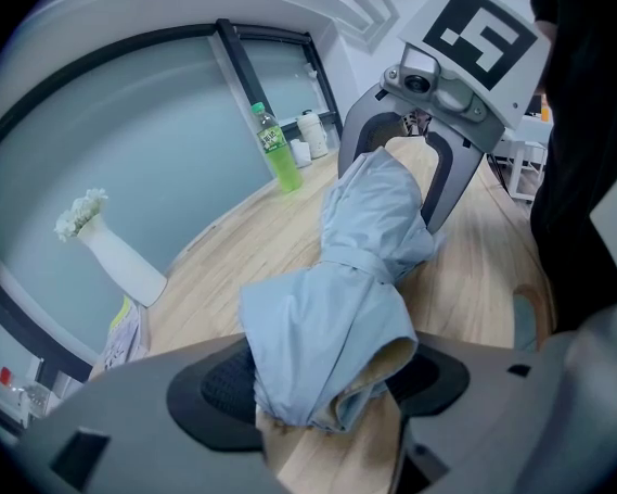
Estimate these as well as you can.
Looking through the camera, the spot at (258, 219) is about 38.5 centimeters away.
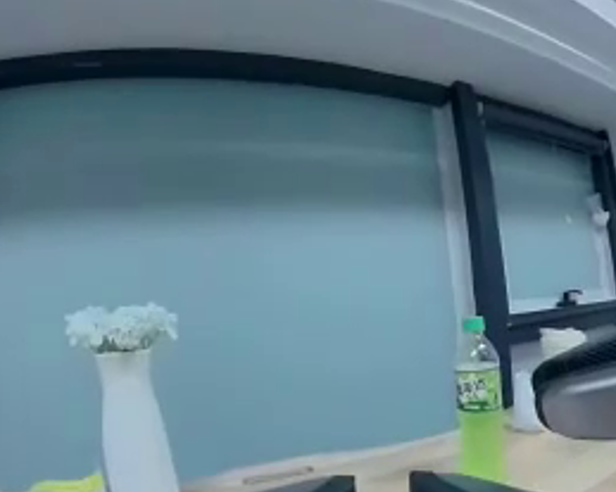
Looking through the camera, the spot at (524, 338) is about 105.2 centimeters away.
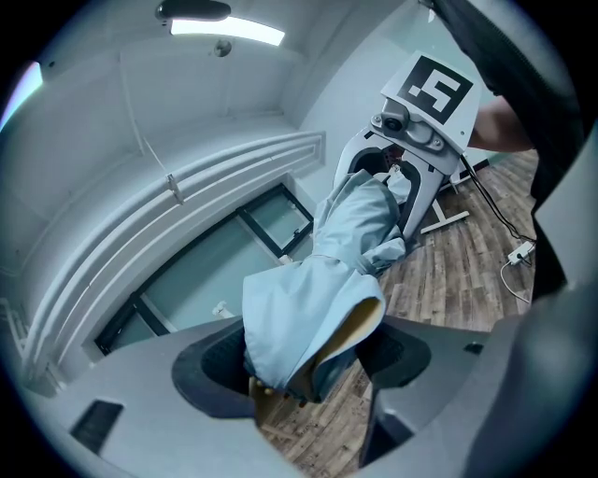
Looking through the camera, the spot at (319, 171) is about 251.1 centimeters away.
